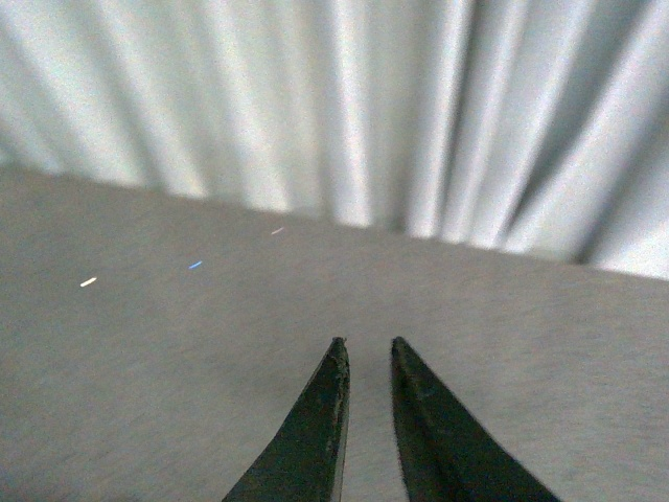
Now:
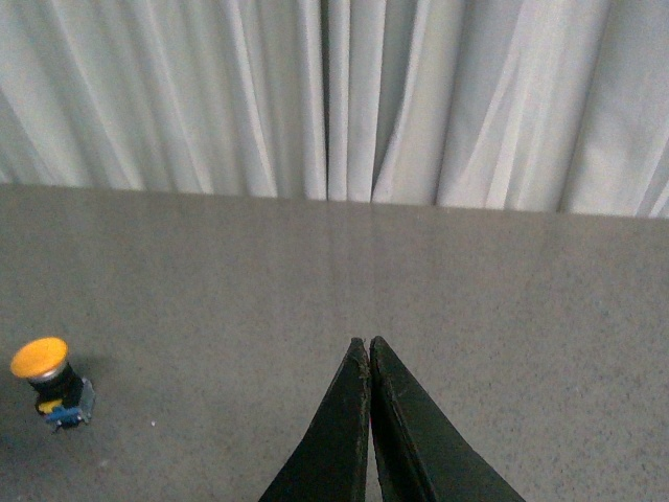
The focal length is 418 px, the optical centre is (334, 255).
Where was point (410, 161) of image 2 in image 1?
[566, 206]
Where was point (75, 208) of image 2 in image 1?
[129, 223]
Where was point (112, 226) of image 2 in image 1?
[169, 259]
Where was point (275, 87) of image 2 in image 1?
[383, 93]
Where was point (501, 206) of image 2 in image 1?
out of view
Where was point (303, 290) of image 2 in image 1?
hidden
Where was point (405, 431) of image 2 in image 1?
on the gripper
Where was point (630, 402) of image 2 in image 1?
out of view
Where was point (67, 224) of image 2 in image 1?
[119, 250]
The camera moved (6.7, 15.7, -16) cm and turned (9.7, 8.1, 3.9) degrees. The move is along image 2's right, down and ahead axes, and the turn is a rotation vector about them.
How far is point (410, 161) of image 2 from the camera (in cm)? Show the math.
In image 1: (566, 206)
Lens distortion: small
With the camera's turn undone = (566, 206) rotated by (-9.7, -8.1, -3.9) degrees = (491, 265)
Parallax in y = 265 − 161 = 104 px
Pixels from centre = 265 − 255 = 10 px
Depth = (focal length × move down − pixels from centre × move ahead) ÷ parallax = (418 × 15.7 − 10 × (-16)) ÷ 104 = (6562.6 − (-160)) ÷ 104 = 6722.6 ÷ 104 = 64.6 cm
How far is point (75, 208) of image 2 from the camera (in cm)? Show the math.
In image 1: (129, 223)
Lens distortion: small
With the camera's turn undone = (129, 223) rotated by (-9.7, -8.1, -3.9) degrees = (49, 312)
Parallax in y = 312 − 208 = 104 px
Pixels from centre = 312 − 255 = 57 px
Depth = (focal length × move down − pixels from centre × move ahead) ÷ parallax = (418 × 15.7 − 57 × (-16)) ÷ 104 = (6562.6 − (-912)) ÷ 104 = 7474.6 ÷ 104 = 71.9 cm
